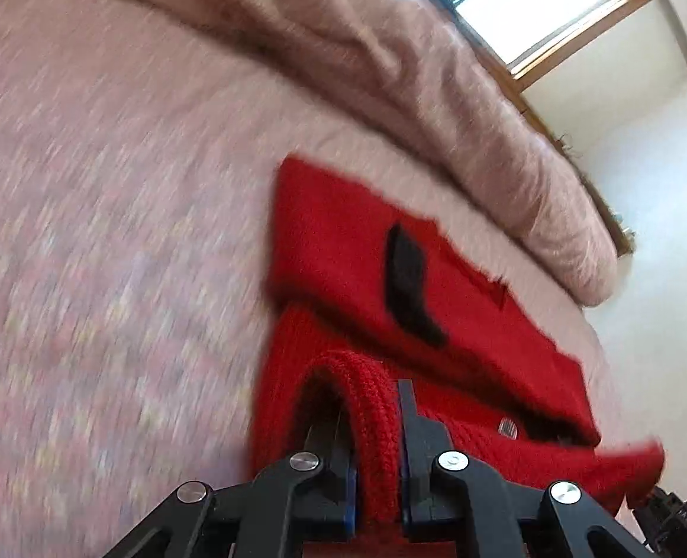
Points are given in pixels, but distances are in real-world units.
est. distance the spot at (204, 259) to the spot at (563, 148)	102.7in
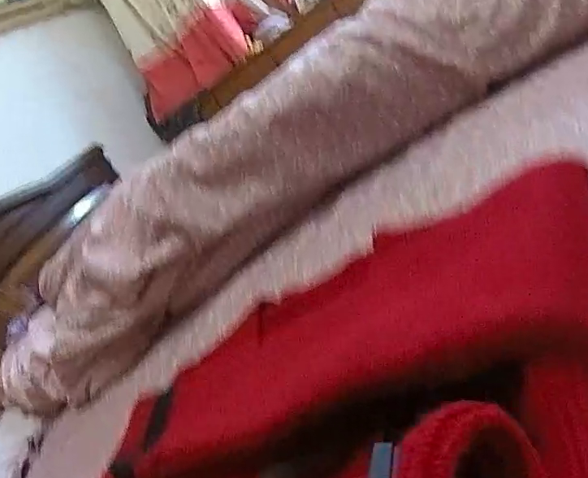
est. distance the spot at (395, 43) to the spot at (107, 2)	106.3in
